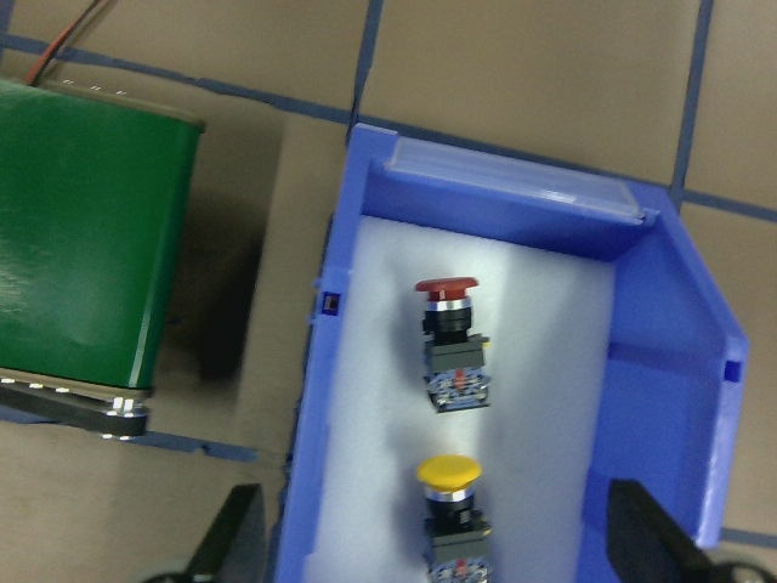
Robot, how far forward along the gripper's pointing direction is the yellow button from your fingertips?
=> 0.166 m
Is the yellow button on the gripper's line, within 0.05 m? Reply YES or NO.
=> NO
